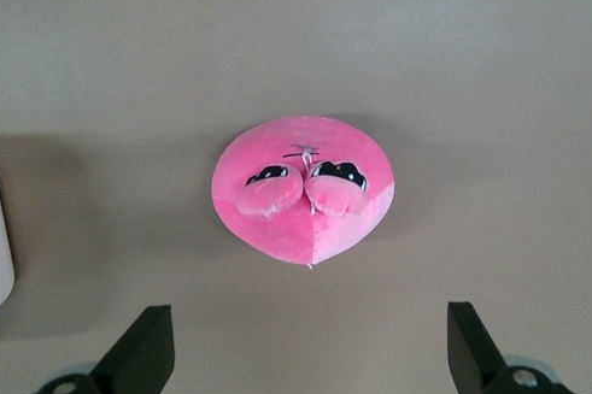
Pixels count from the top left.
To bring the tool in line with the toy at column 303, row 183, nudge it left.
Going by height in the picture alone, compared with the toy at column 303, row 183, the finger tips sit lower.
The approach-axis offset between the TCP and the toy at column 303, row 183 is 0.236 m.
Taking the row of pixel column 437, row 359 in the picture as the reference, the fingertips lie above it.
